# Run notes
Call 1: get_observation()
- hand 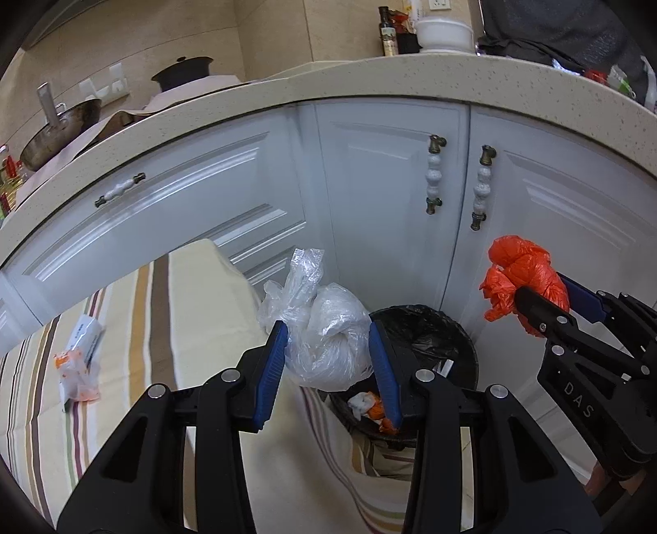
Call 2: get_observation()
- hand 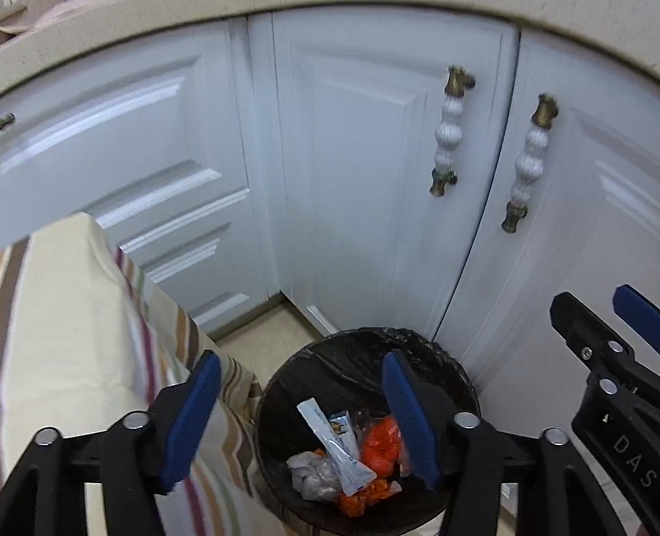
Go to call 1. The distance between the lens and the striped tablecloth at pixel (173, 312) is 9.4in.
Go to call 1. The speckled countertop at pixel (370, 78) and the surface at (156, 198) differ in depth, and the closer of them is the speckled countertop at pixel (370, 78).
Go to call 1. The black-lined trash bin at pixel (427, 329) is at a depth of 19.0in.
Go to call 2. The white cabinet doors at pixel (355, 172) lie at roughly 15.5in from the camera.
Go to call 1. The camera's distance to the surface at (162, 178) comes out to 15.7in.
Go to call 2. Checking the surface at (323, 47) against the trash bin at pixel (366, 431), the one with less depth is the surface at (323, 47).
